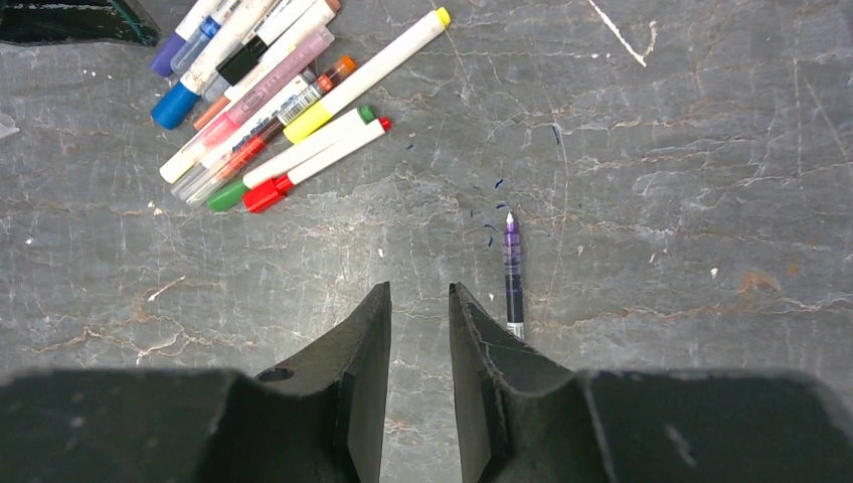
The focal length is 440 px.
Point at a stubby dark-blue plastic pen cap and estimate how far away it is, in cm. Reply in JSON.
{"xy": [173, 108], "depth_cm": 28.2}
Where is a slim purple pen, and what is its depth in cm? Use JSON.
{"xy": [510, 236], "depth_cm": 24.9}
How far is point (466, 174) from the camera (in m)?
0.261
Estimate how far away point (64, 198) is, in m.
0.312
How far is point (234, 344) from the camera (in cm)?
29.0
